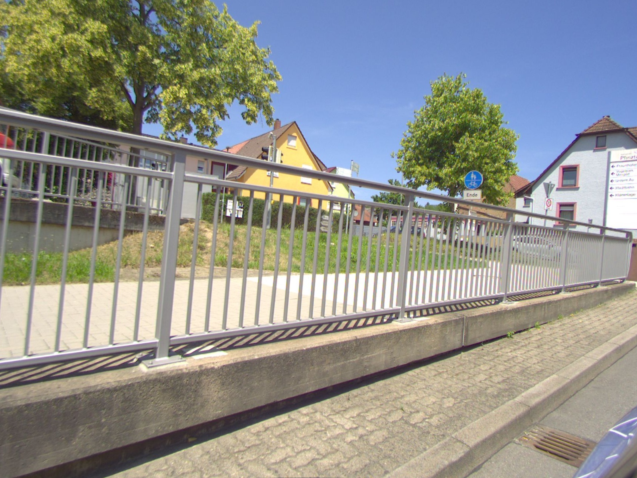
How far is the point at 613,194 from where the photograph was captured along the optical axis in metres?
11.4

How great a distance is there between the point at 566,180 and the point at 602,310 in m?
28.6

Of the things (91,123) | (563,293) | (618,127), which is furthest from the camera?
(618,127)

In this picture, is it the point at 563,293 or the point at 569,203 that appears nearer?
the point at 563,293

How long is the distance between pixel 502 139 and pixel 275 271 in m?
14.3

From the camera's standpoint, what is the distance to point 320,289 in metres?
5.95

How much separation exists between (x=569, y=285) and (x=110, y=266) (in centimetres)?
805

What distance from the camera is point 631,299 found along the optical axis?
8885mm

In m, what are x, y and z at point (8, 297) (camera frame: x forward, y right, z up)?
(4.09, -3.29, -0.60)

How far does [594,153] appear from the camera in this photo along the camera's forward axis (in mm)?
30294

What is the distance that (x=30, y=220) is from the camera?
610 cm

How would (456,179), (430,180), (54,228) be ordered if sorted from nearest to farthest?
(54,228) → (456,179) → (430,180)

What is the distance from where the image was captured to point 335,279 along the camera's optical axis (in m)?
7.25

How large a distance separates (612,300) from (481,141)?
946 cm

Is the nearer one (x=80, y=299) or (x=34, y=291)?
(x=80, y=299)

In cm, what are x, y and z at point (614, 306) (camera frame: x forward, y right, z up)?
(802, 581, -127)

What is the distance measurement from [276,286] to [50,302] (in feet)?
9.57

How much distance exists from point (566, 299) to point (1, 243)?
900 centimetres

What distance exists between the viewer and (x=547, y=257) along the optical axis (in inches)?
262

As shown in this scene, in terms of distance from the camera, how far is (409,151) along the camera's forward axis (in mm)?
18979

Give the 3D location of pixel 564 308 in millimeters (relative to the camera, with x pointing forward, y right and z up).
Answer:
(6734, 4065, -1110)

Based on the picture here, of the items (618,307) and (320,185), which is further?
(320,185)

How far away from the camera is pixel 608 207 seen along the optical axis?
11465 millimetres
